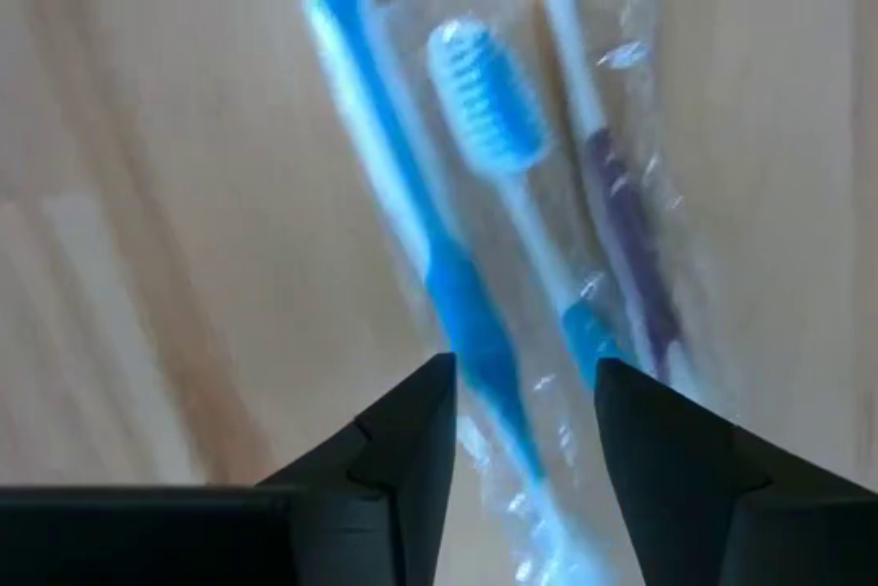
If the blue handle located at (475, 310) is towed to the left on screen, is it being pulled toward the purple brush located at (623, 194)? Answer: no
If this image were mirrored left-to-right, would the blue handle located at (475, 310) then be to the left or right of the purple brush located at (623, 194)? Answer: right
